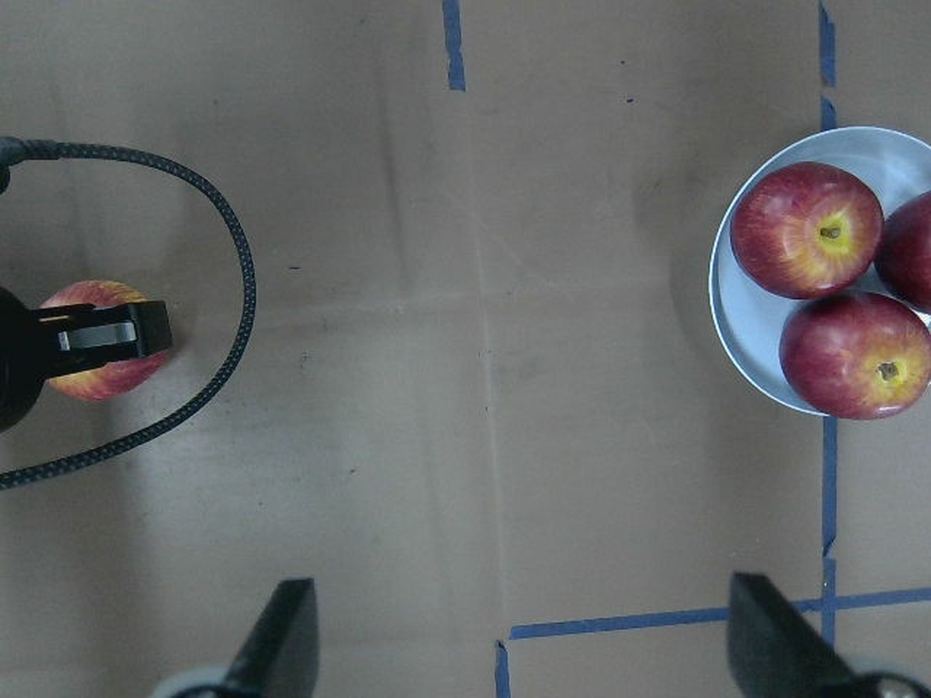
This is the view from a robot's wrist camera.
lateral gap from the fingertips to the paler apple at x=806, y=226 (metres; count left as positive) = -0.170
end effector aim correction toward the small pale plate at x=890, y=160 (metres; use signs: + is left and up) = (-0.252, 0.150)
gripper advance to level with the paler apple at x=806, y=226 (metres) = 0.221
